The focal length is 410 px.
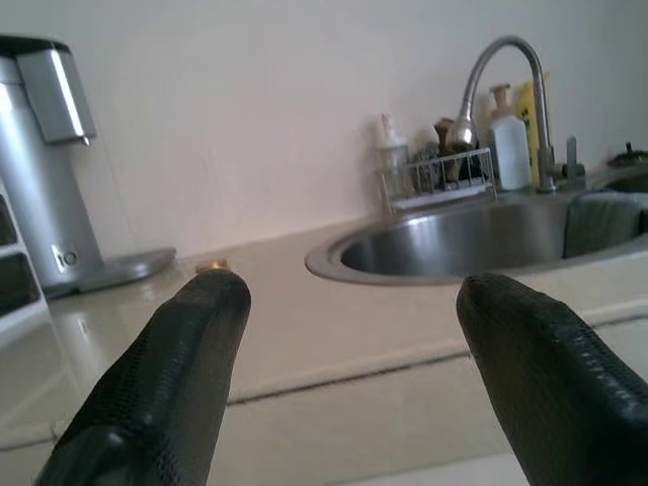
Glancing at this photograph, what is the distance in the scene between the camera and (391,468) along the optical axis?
0.258m

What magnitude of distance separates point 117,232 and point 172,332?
2.766 feet

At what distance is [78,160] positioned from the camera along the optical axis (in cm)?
78.7

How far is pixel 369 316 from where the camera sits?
12.55 inches

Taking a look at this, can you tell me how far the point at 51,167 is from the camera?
676mm

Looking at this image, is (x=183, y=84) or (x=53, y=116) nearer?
(x=53, y=116)

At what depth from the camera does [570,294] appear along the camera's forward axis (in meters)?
0.278

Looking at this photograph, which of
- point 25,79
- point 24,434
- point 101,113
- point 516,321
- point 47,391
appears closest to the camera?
point 516,321

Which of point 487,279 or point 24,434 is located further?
point 24,434

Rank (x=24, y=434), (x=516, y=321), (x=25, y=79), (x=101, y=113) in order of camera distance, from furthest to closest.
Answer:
(x=101, y=113), (x=25, y=79), (x=24, y=434), (x=516, y=321)

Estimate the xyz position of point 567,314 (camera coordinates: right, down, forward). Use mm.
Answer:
(42, 13, 71)

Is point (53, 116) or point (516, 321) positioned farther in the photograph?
point (53, 116)

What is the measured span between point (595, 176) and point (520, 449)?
2.753 ft

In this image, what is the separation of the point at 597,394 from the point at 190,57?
86.4cm

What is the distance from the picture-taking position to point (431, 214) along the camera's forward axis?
0.730 meters

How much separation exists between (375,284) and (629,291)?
202 mm

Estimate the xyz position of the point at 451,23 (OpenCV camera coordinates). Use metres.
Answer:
(0.239, -0.412, 0.770)

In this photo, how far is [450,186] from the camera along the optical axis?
0.754 meters

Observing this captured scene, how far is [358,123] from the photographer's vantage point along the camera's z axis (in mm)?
795

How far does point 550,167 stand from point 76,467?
2.555ft

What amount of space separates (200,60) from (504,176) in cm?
61.6

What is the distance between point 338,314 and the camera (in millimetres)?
338

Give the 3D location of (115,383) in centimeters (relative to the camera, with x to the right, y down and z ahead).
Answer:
(-3.1, 2.1, 6.0)
